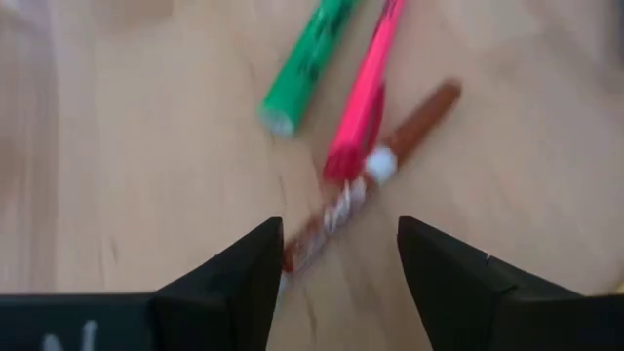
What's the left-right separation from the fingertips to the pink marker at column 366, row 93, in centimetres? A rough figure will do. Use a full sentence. Centering the tool tip on the pink marker at column 366, row 93 calls for a sideways translation of 1 centimetre to the right.
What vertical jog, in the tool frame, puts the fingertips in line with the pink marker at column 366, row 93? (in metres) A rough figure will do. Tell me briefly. It's 0.04 metres up in the gripper's frame.
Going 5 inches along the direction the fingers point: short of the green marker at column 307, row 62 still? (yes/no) No.
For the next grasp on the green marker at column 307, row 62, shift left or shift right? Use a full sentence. The side of the gripper that the green marker at column 307, row 62 is on is the left.
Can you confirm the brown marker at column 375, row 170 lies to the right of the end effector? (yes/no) Yes.
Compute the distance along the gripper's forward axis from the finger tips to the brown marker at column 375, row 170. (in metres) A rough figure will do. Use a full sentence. In the gripper's forward direction, the gap from the tips to the brown marker at column 375, row 170 measures 0.02 metres.
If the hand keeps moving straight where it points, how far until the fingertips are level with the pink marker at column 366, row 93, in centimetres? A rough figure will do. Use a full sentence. For the fingertips to be even with the pink marker at column 366, row 93, the arm must advance 4 centimetres.
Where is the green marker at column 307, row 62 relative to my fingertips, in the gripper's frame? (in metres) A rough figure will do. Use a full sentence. It's 0.01 metres to the left, 0.06 metres up and 0.05 metres forward in the gripper's frame.
